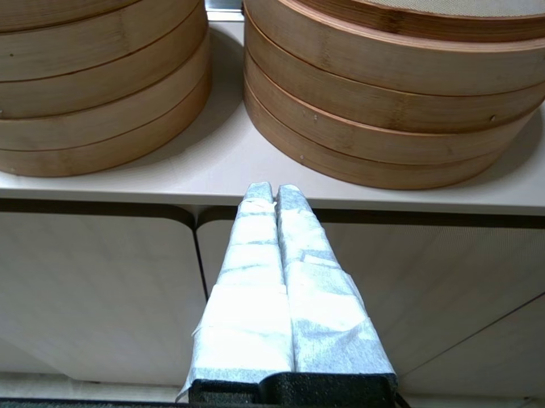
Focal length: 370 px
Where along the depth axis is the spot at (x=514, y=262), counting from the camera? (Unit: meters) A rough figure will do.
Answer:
0.42 m
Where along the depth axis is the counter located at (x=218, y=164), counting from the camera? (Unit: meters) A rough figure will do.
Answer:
0.34 m
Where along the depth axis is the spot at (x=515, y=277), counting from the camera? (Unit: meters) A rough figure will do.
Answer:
0.46 m
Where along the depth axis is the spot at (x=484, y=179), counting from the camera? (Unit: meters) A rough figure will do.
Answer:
0.35 m
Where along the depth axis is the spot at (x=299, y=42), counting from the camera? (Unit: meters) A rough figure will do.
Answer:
0.26 m
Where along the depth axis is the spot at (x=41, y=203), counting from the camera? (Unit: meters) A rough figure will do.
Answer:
0.34 m
